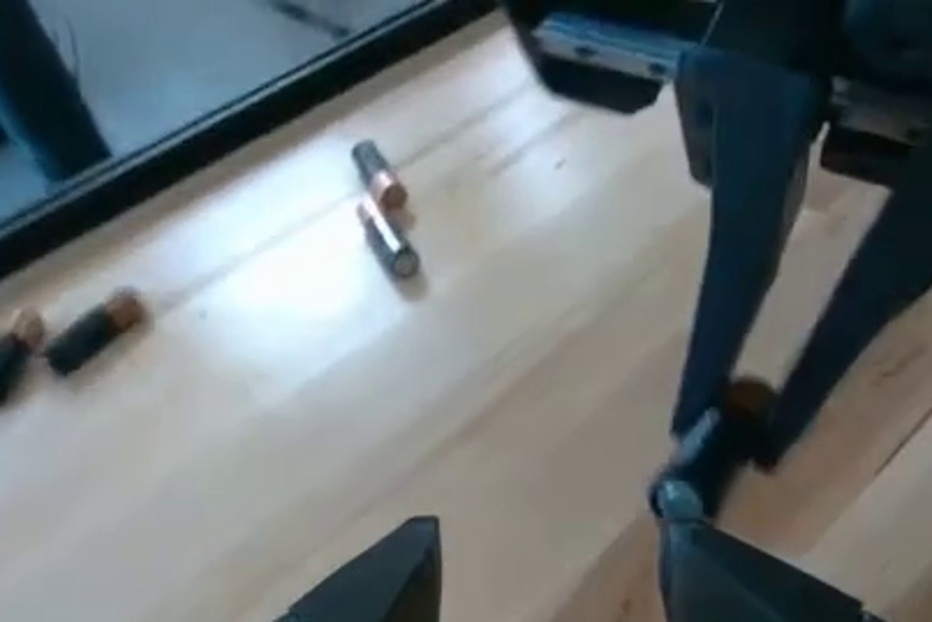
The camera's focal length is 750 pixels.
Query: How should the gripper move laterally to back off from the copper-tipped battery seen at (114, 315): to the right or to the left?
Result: right
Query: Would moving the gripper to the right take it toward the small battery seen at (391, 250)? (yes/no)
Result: No.
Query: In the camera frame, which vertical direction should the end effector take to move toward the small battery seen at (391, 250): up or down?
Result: up
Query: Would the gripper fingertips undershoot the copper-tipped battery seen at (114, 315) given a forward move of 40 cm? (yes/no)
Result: No.
